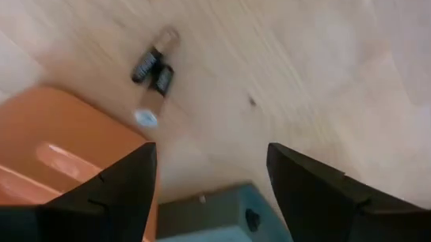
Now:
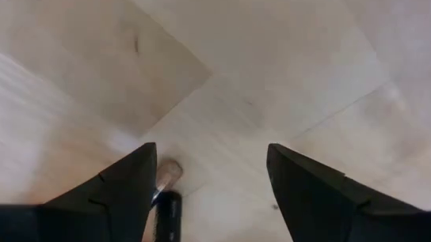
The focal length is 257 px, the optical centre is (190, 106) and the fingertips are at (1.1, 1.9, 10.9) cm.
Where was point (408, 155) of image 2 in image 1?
[368, 58]
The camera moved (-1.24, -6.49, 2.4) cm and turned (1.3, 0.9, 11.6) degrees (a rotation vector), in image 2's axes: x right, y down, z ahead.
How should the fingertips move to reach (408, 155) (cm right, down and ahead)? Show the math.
Match in image 1: (368, 58)
Lens distortion: small
Without the rotation = (368, 58) rotated by (-1.3, -0.9, -11.6) degrees = (349, 31)
Disparity in y = 31 - 155 = -124 px
Pixels from centre = 31 - 106 = -75 px
Depth = (focal length * move down - pixels from centre * move ahead) / disparity = (257 * (-6.49) - (-75) * 2.4) / (-124) = (-1667.93 - (-180)) / (-124) = -1487.93 / (-124) = 12.0 cm
Right of the camera = (x - centre x) * depth / focal length = (408 - 190) * 12.0 / 257 = 10.2 cm
Down from the camera = (y - centre y) * depth / focal length = (155 - 106) * 12.0 / 257 = 2.3 cm
From the fingertips = (right, down, depth) - fingertips = (10.2, 2.3, 12.0) - (1.1, 1.9, 10.9) = (9.1, 0.4, 1.1) cm
Is that point where the fingertips would close? no
